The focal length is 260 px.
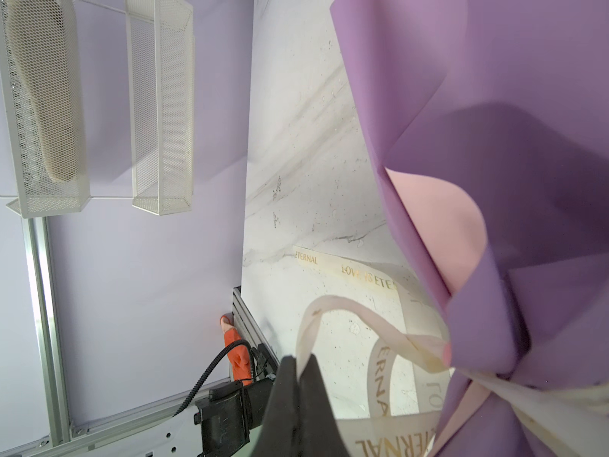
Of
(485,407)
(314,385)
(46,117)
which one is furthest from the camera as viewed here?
(46,117)

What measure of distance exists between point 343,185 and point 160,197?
310 mm

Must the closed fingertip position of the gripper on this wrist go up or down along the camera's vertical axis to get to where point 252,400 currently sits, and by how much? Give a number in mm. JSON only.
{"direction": "down", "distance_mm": 211}

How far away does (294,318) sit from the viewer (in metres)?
0.428

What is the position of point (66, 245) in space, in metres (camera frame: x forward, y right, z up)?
(0.499, -0.479, -0.032)

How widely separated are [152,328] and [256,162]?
46.8cm

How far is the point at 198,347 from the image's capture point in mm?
718

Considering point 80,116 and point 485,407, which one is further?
point 80,116

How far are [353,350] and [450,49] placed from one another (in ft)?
0.914

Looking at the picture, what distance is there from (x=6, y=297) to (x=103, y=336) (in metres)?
0.188

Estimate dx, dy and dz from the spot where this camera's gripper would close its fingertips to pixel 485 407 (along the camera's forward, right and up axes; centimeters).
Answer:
(2.9, 8.8, -3.0)

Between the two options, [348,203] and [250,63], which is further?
[250,63]

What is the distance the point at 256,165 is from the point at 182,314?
419 mm

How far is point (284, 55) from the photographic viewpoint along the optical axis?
422 millimetres

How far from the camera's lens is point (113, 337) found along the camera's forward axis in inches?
23.35

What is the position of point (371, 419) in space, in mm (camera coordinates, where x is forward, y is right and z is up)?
(116, 29, -79)

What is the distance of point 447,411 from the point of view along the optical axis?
13.0cm

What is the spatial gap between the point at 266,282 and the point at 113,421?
21.29 inches

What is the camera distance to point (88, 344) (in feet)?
1.866

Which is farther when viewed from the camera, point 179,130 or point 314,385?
point 179,130

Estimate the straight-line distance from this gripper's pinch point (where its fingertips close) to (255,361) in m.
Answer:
0.511

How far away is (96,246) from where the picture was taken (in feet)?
1.726

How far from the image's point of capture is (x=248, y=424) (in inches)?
15.79

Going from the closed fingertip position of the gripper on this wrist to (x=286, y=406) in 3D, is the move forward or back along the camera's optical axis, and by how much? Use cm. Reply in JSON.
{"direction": "back", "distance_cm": 2.6}

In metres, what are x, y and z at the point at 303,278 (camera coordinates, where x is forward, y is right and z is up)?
(0.396, -0.002, -0.071)

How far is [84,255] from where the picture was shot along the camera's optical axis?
1.704 ft

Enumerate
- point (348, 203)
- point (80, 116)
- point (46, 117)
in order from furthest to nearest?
point (80, 116) > point (46, 117) > point (348, 203)
